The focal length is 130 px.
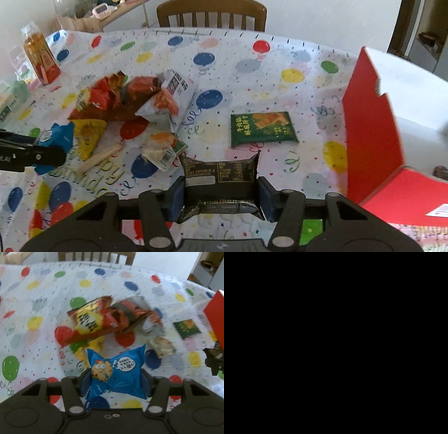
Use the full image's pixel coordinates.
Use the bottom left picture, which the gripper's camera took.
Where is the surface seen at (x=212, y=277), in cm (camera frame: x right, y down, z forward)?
(190.4, -124.4, 179.0)

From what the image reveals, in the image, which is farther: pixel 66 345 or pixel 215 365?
pixel 66 345

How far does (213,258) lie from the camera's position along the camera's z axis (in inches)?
73.25

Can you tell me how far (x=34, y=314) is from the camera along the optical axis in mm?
279

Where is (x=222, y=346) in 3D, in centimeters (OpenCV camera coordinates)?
(32.7, 1.2, 29.8)

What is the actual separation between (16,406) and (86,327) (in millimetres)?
176

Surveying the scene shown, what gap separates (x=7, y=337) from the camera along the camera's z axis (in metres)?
0.232

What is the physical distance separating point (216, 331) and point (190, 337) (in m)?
0.130

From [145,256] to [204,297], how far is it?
0.774 m

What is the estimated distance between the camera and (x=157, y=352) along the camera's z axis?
0.797 ft

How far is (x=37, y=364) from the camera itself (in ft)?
0.709

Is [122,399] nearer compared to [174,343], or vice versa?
[122,399]

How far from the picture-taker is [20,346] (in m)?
0.228

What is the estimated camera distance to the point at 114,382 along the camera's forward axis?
0.135 meters

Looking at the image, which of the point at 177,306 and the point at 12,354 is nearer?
the point at 12,354

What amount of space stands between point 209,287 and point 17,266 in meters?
2.844

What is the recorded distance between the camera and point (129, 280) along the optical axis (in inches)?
16.15
